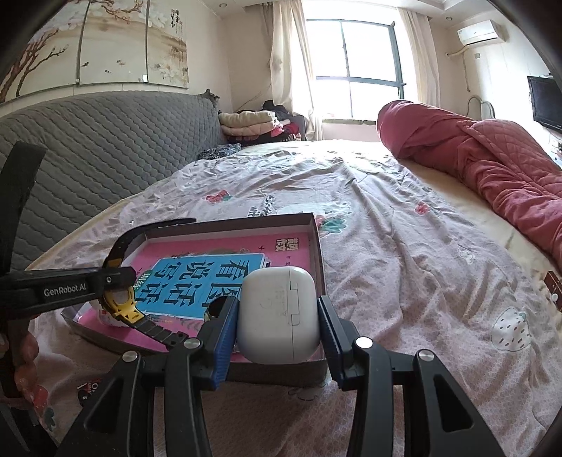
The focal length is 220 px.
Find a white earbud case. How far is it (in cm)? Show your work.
Position in the image: (279, 315)
Endpoints: (238, 317), (318, 314)
Apparent size = sqrt((318 - 238)^2 + (317 - 314)^2) = 80 px
Real size: about 4.0 cm
Distance from the camera = focal length * real size / apparent size = 220 * 4.0 / 80 = 11.0 cm
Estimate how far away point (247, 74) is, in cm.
215.9
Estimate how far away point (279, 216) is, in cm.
30.9
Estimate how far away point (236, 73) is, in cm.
215.8
